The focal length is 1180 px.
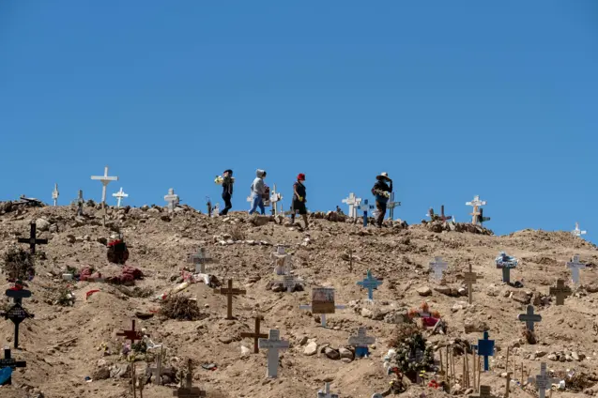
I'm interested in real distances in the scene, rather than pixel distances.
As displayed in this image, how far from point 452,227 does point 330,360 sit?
18871 millimetres

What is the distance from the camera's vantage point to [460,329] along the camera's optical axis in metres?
28.0

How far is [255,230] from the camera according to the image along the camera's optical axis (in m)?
38.7

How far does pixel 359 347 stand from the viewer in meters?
25.6

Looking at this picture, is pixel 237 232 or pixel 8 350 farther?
pixel 237 232

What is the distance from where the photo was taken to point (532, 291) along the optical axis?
31388mm

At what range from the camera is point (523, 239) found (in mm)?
41497

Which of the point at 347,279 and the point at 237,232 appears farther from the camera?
the point at 237,232

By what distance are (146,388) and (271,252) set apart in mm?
12151

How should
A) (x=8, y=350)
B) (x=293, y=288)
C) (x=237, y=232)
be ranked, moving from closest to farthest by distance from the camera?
(x=8, y=350)
(x=293, y=288)
(x=237, y=232)

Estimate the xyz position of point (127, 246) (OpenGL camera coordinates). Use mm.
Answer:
(-5242, -1447, -36033)

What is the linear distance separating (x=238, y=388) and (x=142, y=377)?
1956 millimetres

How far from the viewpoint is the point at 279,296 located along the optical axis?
3041 centimetres

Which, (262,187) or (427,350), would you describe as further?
(262,187)

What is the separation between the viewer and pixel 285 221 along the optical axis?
40531 mm

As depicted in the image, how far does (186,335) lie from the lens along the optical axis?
88.5 ft

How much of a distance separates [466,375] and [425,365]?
0.82 metres

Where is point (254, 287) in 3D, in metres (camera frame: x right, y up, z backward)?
(-1.18, -2.37, -31.53)

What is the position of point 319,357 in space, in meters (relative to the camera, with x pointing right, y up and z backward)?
(0.45, -3.47, -25.91)

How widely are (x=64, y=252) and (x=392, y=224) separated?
1357 centimetres

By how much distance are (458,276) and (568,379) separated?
803cm

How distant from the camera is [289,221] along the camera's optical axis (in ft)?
134

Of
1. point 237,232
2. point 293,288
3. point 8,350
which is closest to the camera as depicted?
point 8,350
